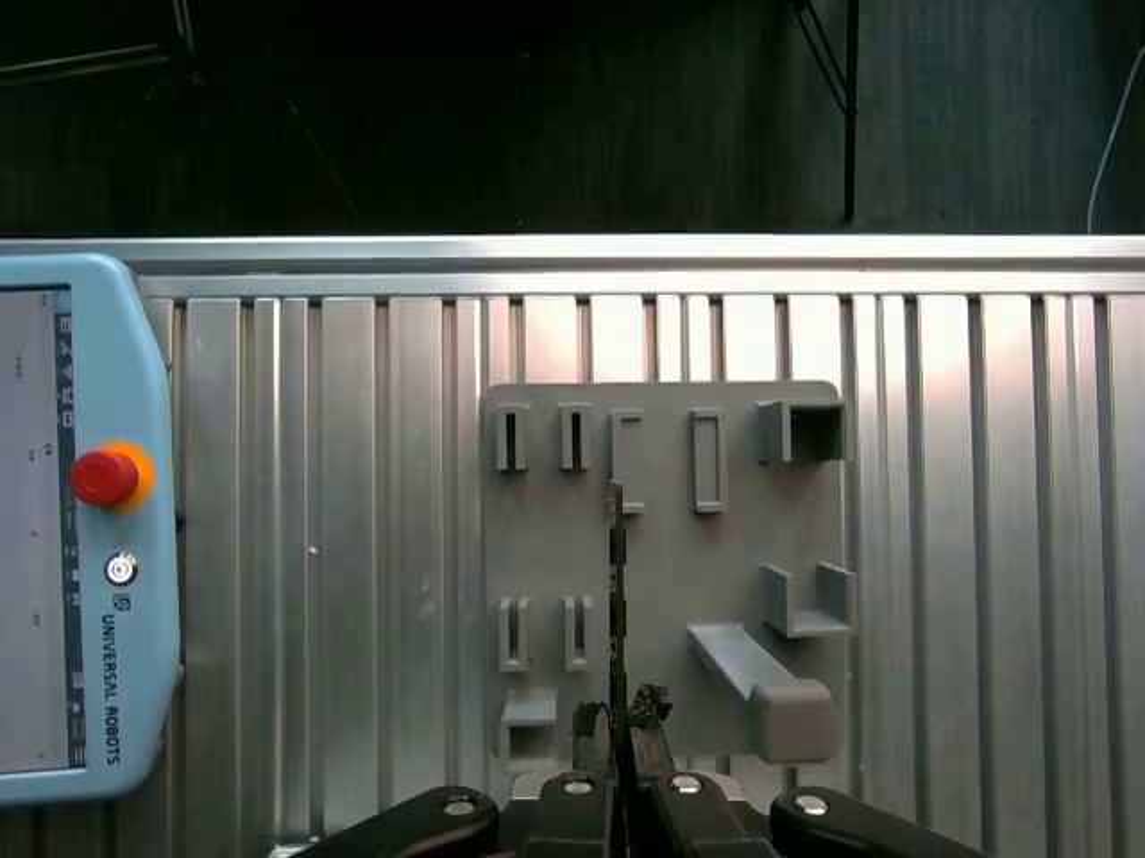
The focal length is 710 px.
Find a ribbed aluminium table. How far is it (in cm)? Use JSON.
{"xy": [358, 537], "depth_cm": 41.3}
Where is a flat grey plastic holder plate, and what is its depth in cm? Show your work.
Pixel: (680, 571)
Edge pixels: (665, 385), (674, 749)
Apparent size = √((674 - 665)² + (749 - 385)²) = 364 px
True size ≈ 21.2 cm
Distance = focal length · true size / apparent size = 710 · 21.2 / 364 = 41.4 cm
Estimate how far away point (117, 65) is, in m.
1.073
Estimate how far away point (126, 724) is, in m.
0.375
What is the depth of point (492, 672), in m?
0.409
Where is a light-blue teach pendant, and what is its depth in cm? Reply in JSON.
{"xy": [54, 447], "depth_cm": 38.0}
